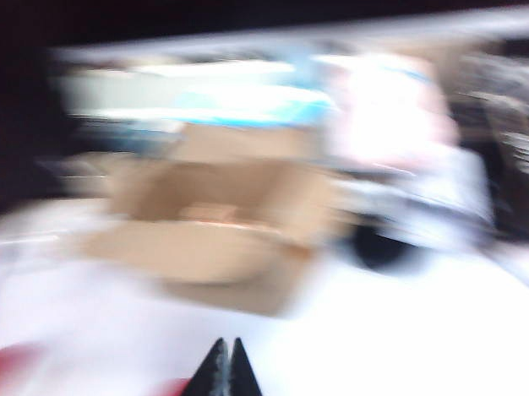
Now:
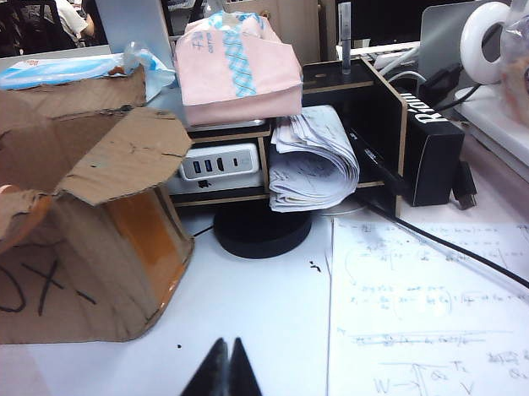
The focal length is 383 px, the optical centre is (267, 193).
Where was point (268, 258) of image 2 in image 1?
[372, 271]
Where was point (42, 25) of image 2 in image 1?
out of view
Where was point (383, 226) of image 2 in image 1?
[473, 257]
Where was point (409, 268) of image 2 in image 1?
[491, 299]
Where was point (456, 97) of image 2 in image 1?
out of view
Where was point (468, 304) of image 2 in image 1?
out of view
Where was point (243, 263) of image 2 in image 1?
[352, 272]
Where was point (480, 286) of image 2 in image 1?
out of view
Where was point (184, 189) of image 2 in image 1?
hidden
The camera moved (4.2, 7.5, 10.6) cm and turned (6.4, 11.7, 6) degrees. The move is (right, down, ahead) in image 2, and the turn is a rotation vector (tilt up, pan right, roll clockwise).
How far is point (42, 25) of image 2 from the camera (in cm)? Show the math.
Same point in image 1: out of view, so can't triangulate
Depth ≈ 350.3 cm
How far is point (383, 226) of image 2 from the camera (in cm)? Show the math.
Same point in image 1: (473, 257)
Lens distortion: small
Corrected for the turn = (473, 257) rotated by (-6.4, -11.7, -6) degrees = (391, 278)
Shift in y = 278 − 226 = 52 px
Pixels from centre = 278 − 193 = 85 px
Depth = (focal length × move down − pixels from centre × move ahead) / shift = (383 × 7.5 − 85 × 10.6) / 52 = (2872.5 − 901) / 52 = 1971.5 / 52 = 37.9 cm
